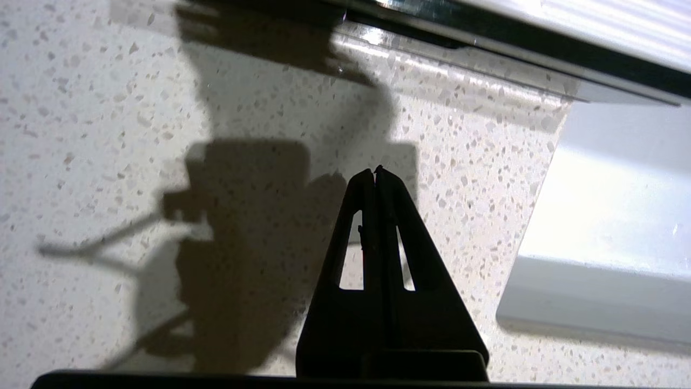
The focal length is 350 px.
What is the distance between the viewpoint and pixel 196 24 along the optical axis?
0.158 meters

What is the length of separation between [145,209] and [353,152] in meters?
0.111

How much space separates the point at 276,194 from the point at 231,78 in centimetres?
6.1

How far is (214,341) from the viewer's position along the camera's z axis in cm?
20.3

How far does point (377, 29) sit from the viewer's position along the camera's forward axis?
166 millimetres

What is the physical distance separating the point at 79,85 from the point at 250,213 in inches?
3.85

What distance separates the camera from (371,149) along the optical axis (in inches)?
7.16

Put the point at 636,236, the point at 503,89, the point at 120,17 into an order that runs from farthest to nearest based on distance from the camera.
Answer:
1. the point at 636,236
2. the point at 503,89
3. the point at 120,17

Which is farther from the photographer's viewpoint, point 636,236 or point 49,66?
point 636,236

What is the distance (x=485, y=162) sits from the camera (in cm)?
19.1

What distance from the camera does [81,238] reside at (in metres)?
0.180

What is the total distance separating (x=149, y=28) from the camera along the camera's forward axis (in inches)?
6.18

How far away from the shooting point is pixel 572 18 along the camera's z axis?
112mm

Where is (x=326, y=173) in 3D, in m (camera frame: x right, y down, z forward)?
(-0.010, -0.014, 0.183)

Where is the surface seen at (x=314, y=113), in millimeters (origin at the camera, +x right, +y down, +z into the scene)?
(-16, -43, 174)

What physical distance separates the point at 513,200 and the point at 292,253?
12.8 cm

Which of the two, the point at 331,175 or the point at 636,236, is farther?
the point at 636,236

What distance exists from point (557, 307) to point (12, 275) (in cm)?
31.7

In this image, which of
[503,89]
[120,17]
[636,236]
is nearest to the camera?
[120,17]

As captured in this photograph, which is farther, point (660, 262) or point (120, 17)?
point (660, 262)

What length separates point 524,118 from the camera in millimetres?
186

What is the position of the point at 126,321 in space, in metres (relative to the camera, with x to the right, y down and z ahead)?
(-0.123, 0.068, 0.194)

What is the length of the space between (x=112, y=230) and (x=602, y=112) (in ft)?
0.894
